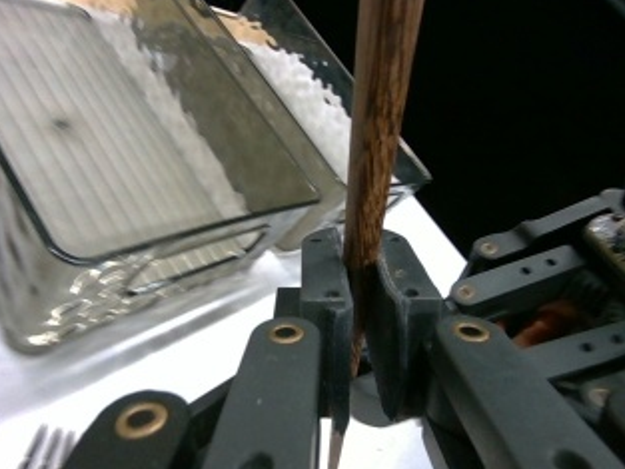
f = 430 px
Prompt: Between the surface at x=548, y=222 and the surface at x=268, y=32, how far is it, in cm? Answer in JSON.
Response: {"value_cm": 40.5}

Prompt: The surface at x=182, y=144 and the surface at x=548, y=222: which one is nearer to the camera? Answer in JSON.
Response: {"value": "surface at x=548, y=222"}

Prompt: how far away is the surface at x=322, y=304 from the surface at x=182, y=144
Give it in cm. Answer in JSON.
Response: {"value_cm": 27.5}

Prompt: Does the surface at x=450, y=428 appear closer to the camera than the surface at x=268, y=32 in this picture? Answer in JSON.
Response: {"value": true}

Prompt: Quick sanity check: the surface at x=580, y=44 more than 100 centimetres out from the camera? Answer in JSON.
Response: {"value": false}

Prompt: how about the surface at x=254, y=430, is it farther than 12 centimetres from the camera
Answer in JSON.
Response: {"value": false}

Prompt: In this picture, how far from the camera is the surface at x=322, y=304, in cm? Answer in JSON.
Response: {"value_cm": 7.7}

